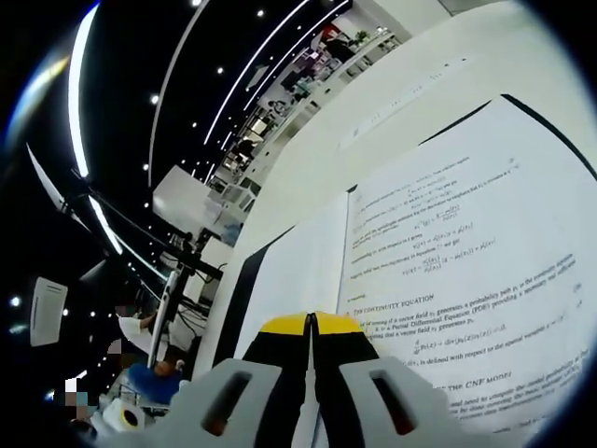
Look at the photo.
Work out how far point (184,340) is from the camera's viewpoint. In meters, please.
1.30
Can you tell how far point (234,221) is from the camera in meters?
3.85
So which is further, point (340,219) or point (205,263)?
point (205,263)
